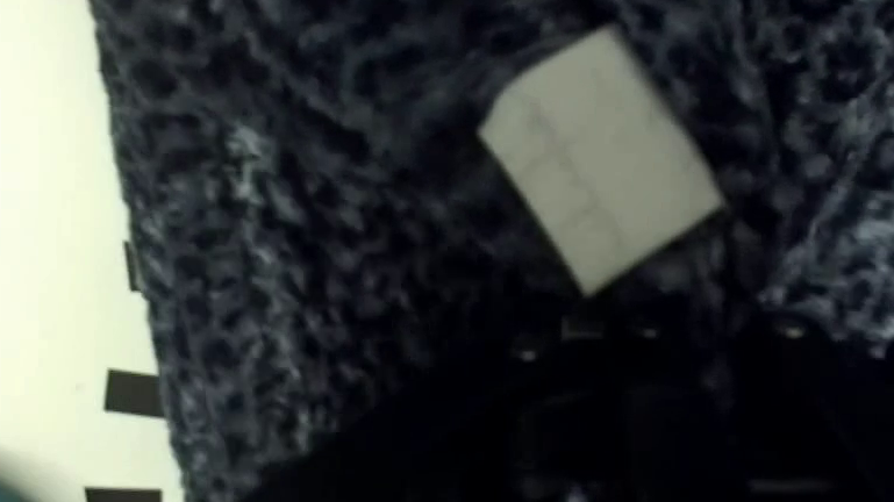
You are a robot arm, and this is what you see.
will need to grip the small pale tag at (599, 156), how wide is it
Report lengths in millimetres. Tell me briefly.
The breadth of the small pale tag at (599, 156) is about 30 mm.
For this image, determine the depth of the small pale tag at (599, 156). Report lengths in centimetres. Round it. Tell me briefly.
The distance from the camera to the small pale tag at (599, 156) is 15 cm.
